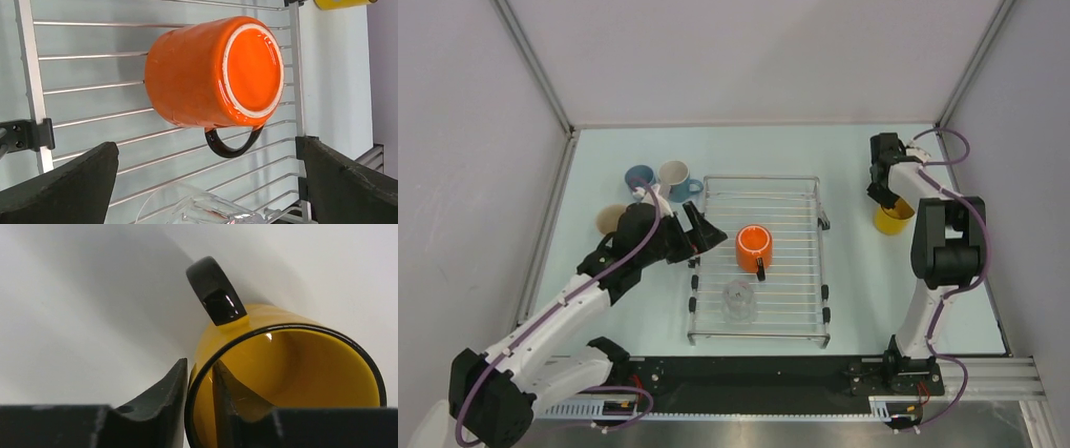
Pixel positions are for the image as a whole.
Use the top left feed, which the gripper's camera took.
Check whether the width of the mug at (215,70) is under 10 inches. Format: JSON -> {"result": true}
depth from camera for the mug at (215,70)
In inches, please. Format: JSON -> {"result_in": 8.5}
